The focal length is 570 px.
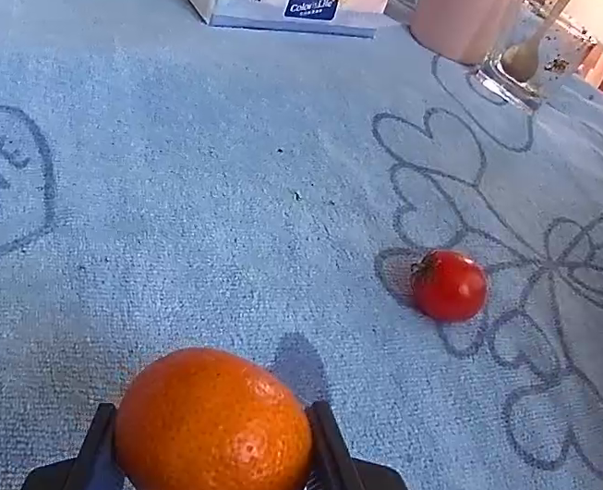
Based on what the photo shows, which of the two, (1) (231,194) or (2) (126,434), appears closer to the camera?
(2) (126,434)

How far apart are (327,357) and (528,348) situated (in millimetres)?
91

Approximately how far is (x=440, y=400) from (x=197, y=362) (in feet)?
0.358

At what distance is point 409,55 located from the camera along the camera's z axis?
0.376 metres

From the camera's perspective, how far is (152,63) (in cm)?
26.1

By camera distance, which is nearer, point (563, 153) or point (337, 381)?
point (337, 381)

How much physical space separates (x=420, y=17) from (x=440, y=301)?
288 mm

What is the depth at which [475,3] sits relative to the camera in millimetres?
374

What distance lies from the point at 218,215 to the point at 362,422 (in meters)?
0.090

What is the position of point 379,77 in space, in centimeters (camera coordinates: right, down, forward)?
(4.9, -9.9, 32.8)

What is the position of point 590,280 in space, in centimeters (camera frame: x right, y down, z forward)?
(15.1, 1.6, 26.9)

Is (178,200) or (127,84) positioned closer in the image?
(178,200)

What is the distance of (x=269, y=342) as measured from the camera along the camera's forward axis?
176mm

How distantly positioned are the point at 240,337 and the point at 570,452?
13.1 cm

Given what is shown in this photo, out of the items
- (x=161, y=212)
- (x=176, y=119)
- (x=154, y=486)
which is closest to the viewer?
(x=154, y=486)

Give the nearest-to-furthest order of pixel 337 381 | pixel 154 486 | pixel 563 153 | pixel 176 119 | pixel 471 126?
pixel 154 486 < pixel 337 381 < pixel 176 119 < pixel 471 126 < pixel 563 153

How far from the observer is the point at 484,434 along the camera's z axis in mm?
180

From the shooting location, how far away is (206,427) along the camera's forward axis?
0.306 feet

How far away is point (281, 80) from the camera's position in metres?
0.287

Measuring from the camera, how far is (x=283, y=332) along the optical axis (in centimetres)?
18.2

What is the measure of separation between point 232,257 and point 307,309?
3.1cm

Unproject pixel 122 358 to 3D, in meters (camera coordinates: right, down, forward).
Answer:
(-0.051, 0.032, 0.154)

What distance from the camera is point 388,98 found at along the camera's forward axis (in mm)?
310
